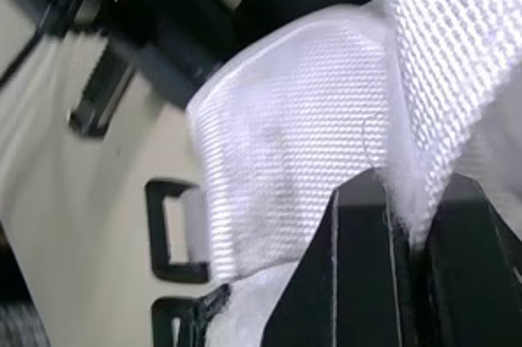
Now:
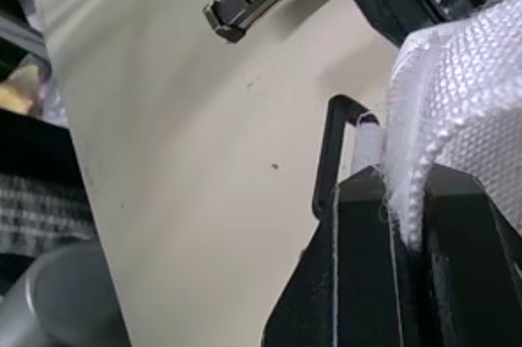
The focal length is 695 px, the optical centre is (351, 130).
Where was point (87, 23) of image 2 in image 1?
[17, 157]
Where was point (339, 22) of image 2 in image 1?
hidden
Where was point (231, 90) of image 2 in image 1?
[130, 182]
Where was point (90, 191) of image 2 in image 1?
[45, 304]
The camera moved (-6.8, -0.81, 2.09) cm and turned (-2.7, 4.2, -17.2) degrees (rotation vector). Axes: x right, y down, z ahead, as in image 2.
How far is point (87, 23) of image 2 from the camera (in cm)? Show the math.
Match in image 1: (17, 157)
Lens distortion: small
Corrected for the turn = (17, 157) rotated by (2.7, -4.2, 17.2) degrees = (-36, 13)
Disparity in x = -36 - 87 = -123 px
Pixels from centre = -36 - 351 = -387 px
Depth = (focal length * move right - pixels from centre * move ahead) / disparity = (695 * (-6.8) - (-387) * 2.09) / (-123) = (-4726 - (-808.83)) / (-123) = -3917.17 / (-123) = 31.8 cm
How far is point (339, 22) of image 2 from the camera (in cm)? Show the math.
Match in image 1: hidden, so can't triangulate
Depth by eye ≈ 24.5 cm
